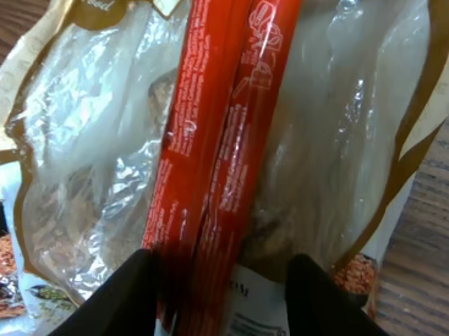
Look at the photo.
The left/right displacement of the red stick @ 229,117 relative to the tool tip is one millimetre right.
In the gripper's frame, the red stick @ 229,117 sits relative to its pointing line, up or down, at thirty-six millimetres up.
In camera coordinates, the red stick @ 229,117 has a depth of eighty-eight millimetres.
